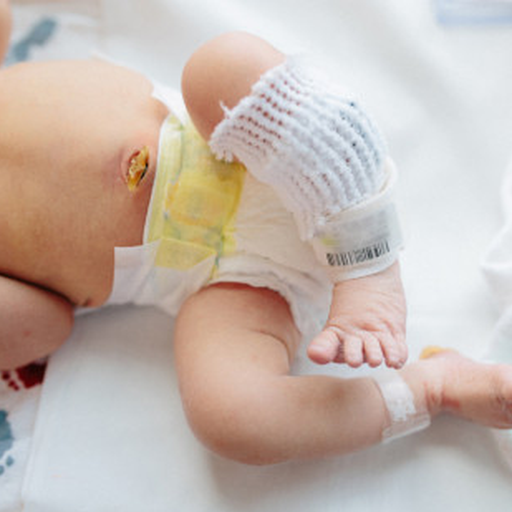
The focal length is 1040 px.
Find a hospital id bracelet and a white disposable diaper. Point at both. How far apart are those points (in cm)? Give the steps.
Hospital id bracelet: pixel (362, 236), depth ≈ 45.3 cm
White disposable diaper: pixel (214, 232), depth ≈ 48.7 cm
Gap across the image ≈ 6.9 cm
Depth gap = 48.7 - 45.3 = 3.4 cm
Distance = √(gap across the image² + depth gap²) = √(6.9² + 3.4²) = 7.7 cm
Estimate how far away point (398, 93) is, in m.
0.578
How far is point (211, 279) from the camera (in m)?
0.488
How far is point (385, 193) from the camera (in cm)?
45.2
